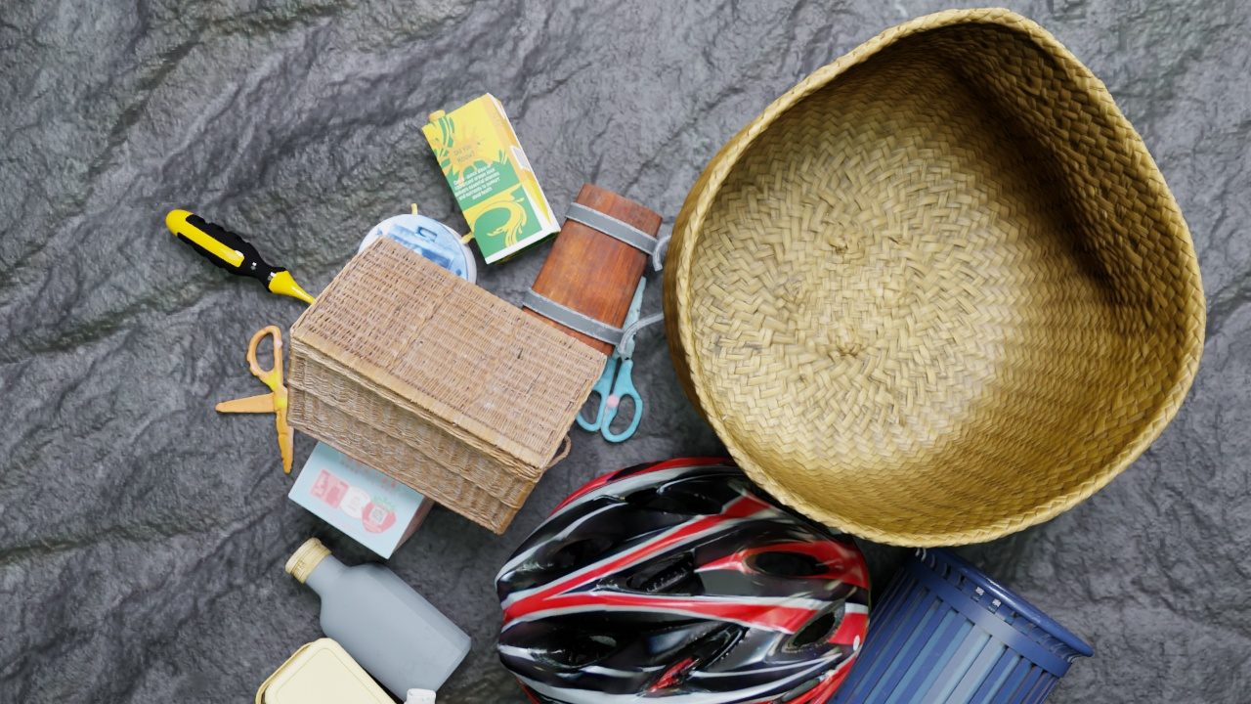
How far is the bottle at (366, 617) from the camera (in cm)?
74.8
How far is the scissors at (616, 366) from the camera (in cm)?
72.3
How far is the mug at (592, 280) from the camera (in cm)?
68.2
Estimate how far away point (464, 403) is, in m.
0.58
